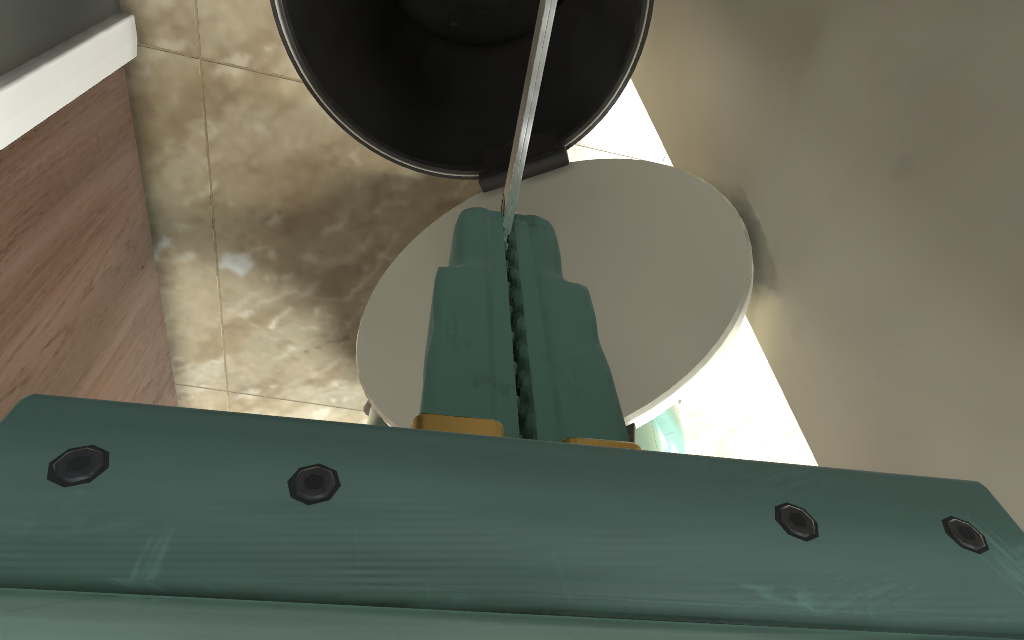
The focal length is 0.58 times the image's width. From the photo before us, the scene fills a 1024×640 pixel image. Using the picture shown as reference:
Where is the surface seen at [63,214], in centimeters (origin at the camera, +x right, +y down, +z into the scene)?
(-49.2, -11.6, 66.8)

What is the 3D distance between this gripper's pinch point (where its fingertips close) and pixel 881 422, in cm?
17.8

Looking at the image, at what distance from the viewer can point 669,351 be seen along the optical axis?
0.303m

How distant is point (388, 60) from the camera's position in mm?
572

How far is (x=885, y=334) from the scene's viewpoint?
0.793 feet

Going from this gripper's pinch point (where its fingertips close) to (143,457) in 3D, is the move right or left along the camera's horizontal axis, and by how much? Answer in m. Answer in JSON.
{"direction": "left", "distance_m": 0.032}

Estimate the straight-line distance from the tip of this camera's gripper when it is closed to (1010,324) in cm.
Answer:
16.6

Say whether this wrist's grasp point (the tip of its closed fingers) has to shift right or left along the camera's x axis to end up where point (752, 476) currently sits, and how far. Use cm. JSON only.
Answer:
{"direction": "right", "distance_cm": 3.0}

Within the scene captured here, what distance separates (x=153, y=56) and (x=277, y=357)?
1.658 ft

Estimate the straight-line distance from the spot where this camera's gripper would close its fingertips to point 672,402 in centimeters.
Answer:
17.0

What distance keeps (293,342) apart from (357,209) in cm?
29.8

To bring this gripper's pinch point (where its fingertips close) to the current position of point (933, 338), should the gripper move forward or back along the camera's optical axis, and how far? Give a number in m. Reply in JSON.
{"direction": "forward", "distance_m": 0.068}

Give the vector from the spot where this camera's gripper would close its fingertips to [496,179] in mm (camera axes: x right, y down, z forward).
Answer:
(-9, -88, 307)

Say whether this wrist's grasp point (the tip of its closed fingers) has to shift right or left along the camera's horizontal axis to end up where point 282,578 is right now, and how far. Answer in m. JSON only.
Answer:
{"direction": "left", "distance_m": 0.016}

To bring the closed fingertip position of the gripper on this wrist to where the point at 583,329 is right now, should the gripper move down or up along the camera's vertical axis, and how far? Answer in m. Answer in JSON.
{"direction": "down", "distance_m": 0.020}

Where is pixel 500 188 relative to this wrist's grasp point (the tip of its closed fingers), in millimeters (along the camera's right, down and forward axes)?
(-6, -82, 311)

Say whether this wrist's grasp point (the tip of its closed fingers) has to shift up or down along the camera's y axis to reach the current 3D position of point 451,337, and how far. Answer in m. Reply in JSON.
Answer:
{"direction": "down", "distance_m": 0.021}

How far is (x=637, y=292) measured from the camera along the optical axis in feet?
1.109

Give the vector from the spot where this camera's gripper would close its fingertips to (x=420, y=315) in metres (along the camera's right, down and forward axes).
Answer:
(-0.056, 0.015, 0.239)
